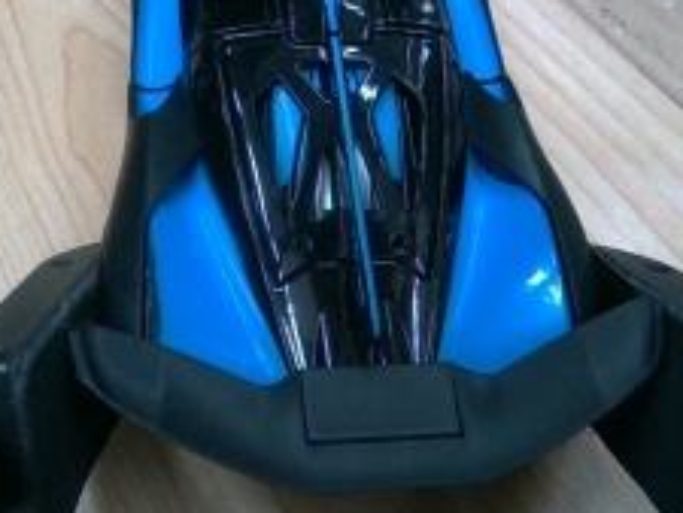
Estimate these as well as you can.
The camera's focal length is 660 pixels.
Q: Is the spot at (669, 168) less than 10 in out from the lens? True or false?
A: True
Q: Depth of the spot at (472, 371) from the viewer? In inches, please.
A: Maybe 3 in.
Q: Check whether the distance from the camera to the spot at (405, 247) is below 5.6 in. True or false?
A: True
Q: If you measured straight from the spot at (669, 168) to the spot at (314, 7) with a ruler, what would you get? In inches, please.
A: Roughly 3 in in a straight line.
Q: Depth to the spot at (314, 7), please. In inches, please.
A: About 3 in.
Q: If I'm looking through this camera, how far away is the spot at (459, 104)? In inches, please.
A: It's roughly 3 in from the lens.
Q: Tell me the distance between the camera and the spot at (390, 95). In inches, please.
A: Roughly 3 in from the viewpoint.
